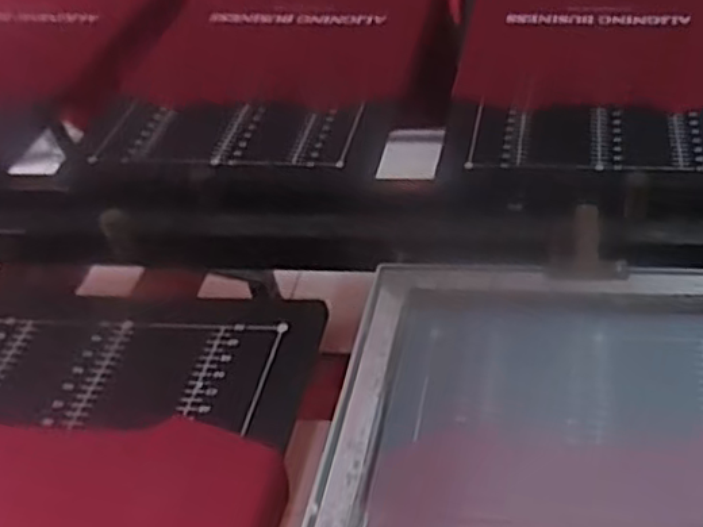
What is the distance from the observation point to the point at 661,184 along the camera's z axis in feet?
2.802

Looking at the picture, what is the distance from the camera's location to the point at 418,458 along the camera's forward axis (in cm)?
68.1

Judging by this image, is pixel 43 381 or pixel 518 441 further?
pixel 43 381

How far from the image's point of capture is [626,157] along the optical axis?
36.25 inches

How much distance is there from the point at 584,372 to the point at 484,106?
0.465m

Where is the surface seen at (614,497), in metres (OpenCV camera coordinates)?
(0.220, 0.197, 0.632)

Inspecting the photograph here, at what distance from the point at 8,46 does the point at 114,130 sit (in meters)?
0.392

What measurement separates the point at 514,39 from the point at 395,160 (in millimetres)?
298

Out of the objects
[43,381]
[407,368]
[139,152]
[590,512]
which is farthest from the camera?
[139,152]

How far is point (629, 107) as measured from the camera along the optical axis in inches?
38.87

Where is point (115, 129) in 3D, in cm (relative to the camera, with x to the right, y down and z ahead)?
(-29.0, -17.2, 112.8)

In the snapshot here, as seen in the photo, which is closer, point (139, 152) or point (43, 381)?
point (43, 381)

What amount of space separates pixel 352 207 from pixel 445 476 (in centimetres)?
37.2

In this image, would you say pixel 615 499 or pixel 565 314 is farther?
pixel 565 314

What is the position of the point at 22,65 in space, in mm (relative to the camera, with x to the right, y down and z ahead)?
(-497, -310, 1413)

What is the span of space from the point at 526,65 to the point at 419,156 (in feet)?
0.735

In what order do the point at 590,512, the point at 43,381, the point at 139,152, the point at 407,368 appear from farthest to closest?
the point at 139,152 → the point at 43,381 → the point at 407,368 → the point at 590,512

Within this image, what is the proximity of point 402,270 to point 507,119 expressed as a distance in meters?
0.322

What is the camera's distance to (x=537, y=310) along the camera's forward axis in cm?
74.7

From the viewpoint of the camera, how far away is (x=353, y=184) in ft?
3.190

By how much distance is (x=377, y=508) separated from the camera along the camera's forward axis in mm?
658

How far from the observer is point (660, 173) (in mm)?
868

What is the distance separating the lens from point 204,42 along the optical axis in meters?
1.313
